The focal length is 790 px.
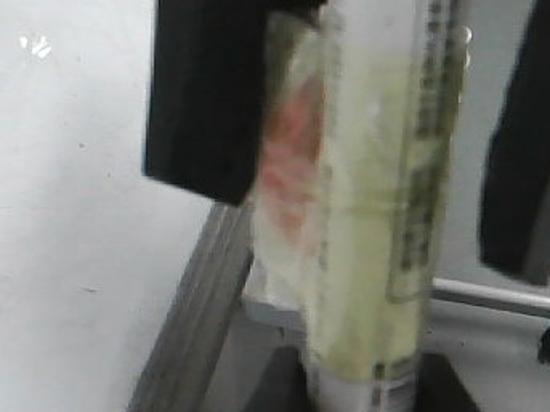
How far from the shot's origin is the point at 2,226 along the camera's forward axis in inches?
9.14

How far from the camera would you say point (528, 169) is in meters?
0.08

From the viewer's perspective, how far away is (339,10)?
83 mm

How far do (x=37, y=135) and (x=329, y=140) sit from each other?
174mm

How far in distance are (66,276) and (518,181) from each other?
7.06 inches

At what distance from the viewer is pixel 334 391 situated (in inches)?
3.98

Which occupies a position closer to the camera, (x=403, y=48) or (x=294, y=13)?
(x=403, y=48)

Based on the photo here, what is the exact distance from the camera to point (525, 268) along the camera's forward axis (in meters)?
0.09

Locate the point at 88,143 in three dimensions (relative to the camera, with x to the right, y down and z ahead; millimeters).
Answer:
(-58, -20, 256)

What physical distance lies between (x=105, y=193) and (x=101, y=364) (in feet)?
0.17

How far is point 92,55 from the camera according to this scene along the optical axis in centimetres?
26.5

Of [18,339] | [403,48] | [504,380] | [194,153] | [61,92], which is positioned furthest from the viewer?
[504,380]

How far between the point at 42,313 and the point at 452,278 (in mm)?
992

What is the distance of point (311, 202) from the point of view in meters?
0.11

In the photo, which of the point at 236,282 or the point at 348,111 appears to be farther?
the point at 236,282

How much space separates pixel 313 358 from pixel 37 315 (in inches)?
5.79

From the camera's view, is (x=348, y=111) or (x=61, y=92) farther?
(x=61, y=92)

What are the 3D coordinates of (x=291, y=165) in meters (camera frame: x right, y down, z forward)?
(0.002, -0.006, 0.109)

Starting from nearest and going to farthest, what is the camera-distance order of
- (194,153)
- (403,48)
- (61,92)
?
(403,48) → (194,153) → (61,92)

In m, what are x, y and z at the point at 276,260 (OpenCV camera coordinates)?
(0.000, 0.008, 0.121)

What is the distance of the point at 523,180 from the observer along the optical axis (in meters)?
0.08

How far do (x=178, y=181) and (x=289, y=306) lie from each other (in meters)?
0.03

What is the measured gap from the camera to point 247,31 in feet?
0.33
